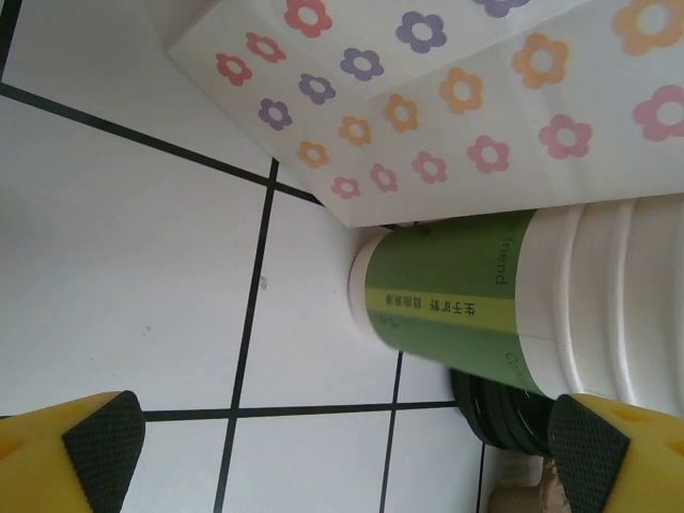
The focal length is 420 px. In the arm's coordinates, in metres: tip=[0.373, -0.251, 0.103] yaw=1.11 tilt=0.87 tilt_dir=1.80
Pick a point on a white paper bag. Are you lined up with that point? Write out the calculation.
White paper bag: pixel (409, 109)
Spot straight below the gripper: (182, 355)
Gap right in the picture: about 0.046 m
Gap up in the picture: about 0.088 m
Picture right, in the arm's axes = (cos(yaw), sin(yaw)) = (cos(1.11), sin(1.11)) = (0.445, 0.896)
Picture up, in the arm's axes = (-sin(yaw), cos(yaw)) = (-0.896, 0.445)
Move = gap right * picture right + gap up * picture up = 0.046 * (0.445, 0.896) + 0.088 * (-0.896, 0.445) = (-0.058, 0.080) m
Goal = tip + move = (0.373, -0.251) + (-0.058, 0.080) = (0.315, -0.171) m
Distance to move = sqrt((-0.058)^2 + 0.080^2) = 0.099 m
Lined up (within 0.02 m)? 0.099 >= 0.02, so no
